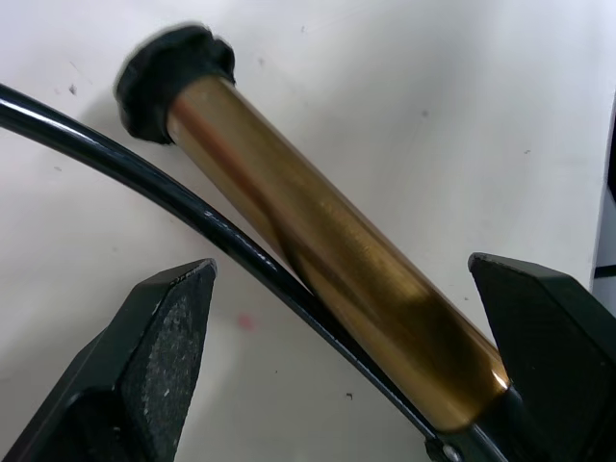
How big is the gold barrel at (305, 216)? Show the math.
Real span ≈ 12.6 cm
Edge pixels: (186, 88), (484, 408)
Span in the image = √((484 - 186)² + (408 - 88)²) = 437 px
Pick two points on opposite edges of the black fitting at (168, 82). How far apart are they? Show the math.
Real span ≈ 4.4 cm
Edge pixels: (124, 125), (214, 38)
Span in the image = √((214 - 124)² + (125 - 38)²) = 125 px
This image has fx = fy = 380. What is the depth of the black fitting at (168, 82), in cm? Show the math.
Depth = focal length × real span / span in the image = 380 × 4.4 / 125 = 13.4 cm
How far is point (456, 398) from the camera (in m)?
0.093
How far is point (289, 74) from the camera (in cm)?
19.3
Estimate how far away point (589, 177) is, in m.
0.203
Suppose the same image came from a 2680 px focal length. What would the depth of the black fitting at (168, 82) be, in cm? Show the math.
Depth = focal length × real span / span in the image = 2680 × 4.4 / 125 = 94.3 cm
